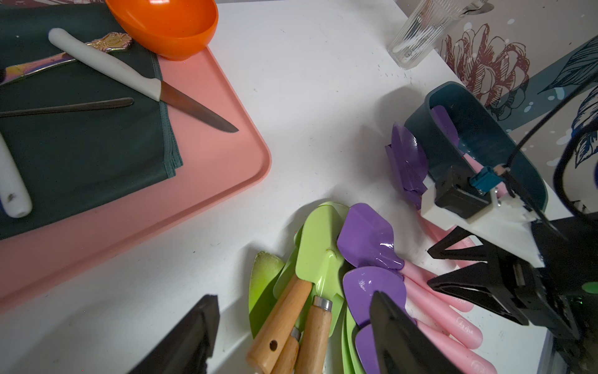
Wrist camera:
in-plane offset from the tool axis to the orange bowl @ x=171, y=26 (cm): left by 16.1, then up by 13.5
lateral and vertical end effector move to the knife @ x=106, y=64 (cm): left by 20.4, then up by 9.3
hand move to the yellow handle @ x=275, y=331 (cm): left by 1.6, then down by 8.9, then forward by 3.8
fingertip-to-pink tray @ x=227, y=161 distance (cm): 19.2
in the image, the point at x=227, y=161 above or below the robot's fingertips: above
